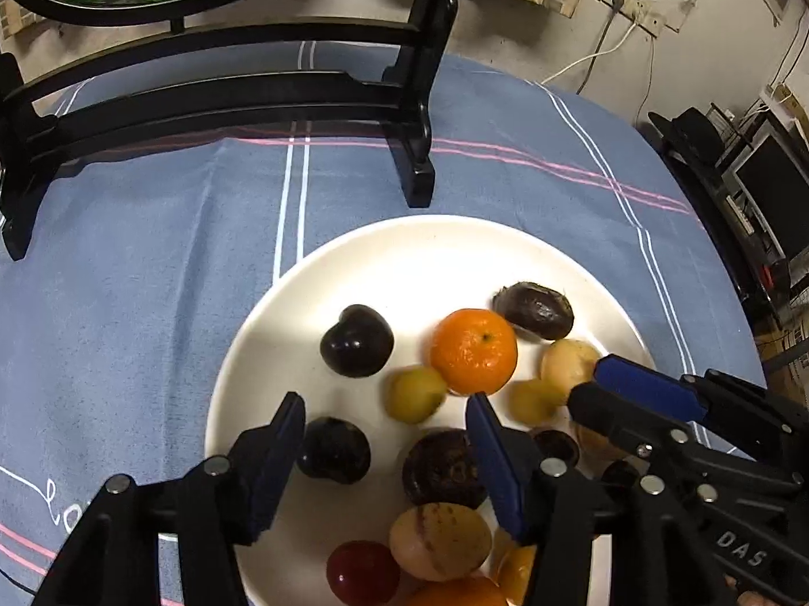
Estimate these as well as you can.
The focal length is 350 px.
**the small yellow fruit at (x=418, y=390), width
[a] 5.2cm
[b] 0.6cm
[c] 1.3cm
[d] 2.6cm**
[d] 2.6cm

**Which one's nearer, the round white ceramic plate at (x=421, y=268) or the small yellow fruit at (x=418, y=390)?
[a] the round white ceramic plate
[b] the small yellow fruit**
[b] the small yellow fruit

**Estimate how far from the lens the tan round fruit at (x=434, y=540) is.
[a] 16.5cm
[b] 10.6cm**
[b] 10.6cm

